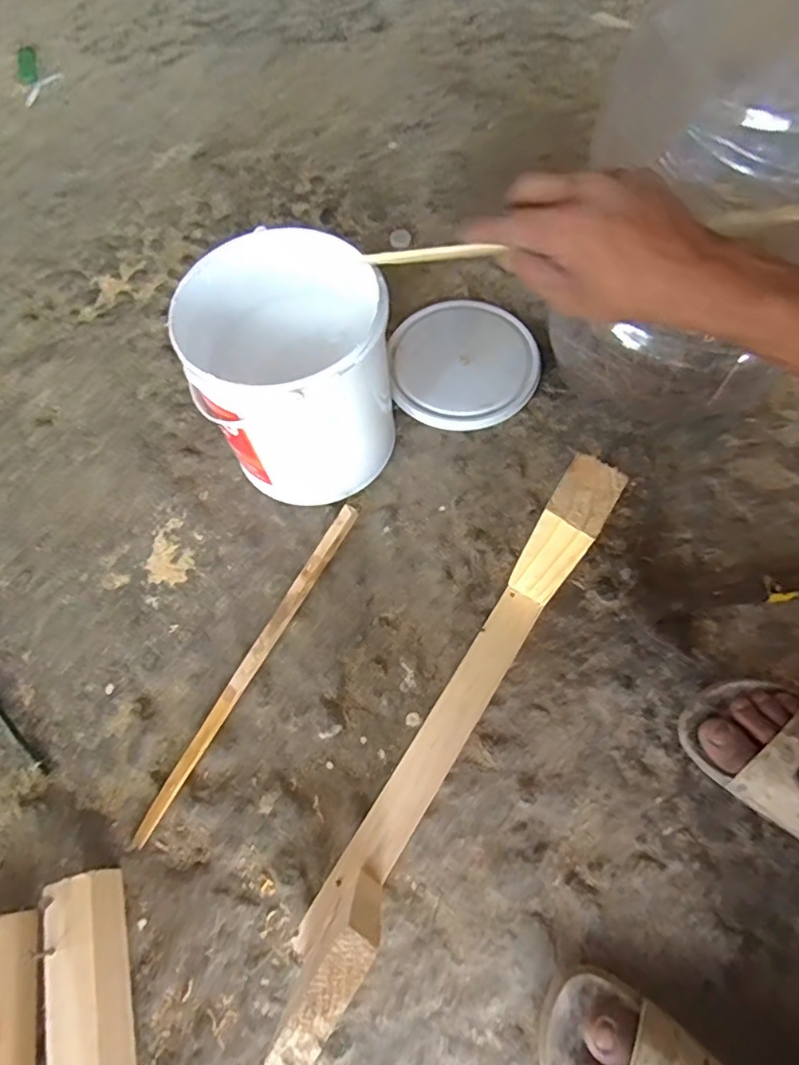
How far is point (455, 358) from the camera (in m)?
0.650
